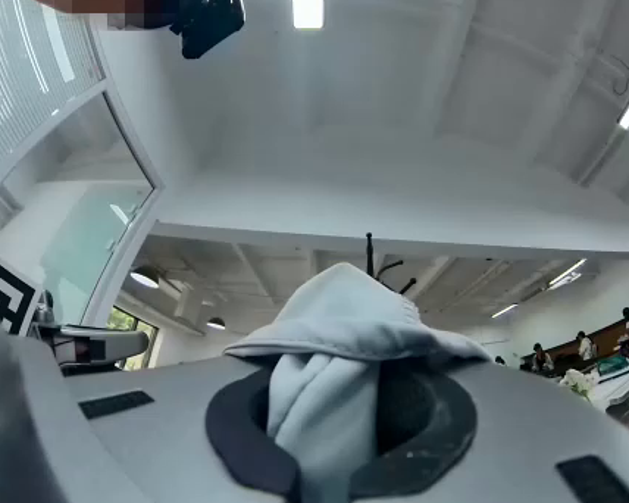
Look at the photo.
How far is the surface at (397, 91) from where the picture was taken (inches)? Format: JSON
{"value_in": 76.5}
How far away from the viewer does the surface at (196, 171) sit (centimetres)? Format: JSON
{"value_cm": 214.3}
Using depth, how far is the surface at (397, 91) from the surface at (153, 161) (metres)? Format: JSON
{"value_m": 2.494}
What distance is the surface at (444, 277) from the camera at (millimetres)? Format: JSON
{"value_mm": 4567}
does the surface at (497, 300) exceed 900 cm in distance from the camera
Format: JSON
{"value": false}
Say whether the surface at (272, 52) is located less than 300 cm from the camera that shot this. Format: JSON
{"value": true}
